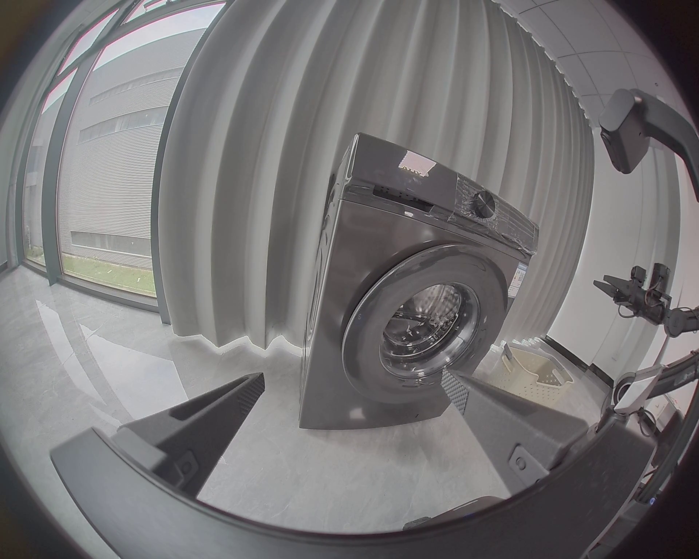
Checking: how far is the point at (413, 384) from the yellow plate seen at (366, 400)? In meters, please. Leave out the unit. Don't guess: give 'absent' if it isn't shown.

absent

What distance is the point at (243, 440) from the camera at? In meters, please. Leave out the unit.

0.436

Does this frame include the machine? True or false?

true

